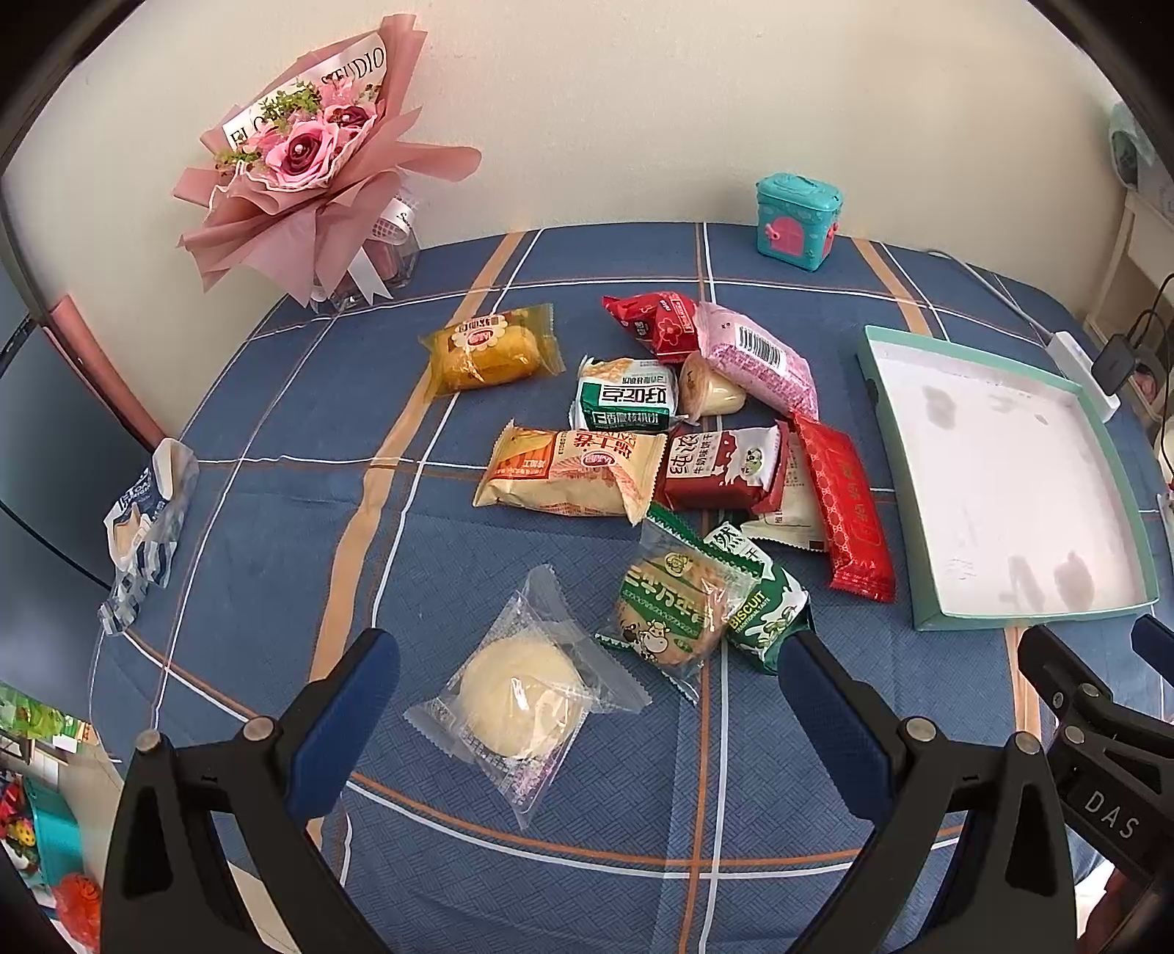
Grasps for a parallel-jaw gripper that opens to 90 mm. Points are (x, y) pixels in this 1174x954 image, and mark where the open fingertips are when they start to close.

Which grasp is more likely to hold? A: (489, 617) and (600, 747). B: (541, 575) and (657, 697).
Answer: A

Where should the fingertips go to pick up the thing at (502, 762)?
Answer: [[470, 641], [597, 761]]

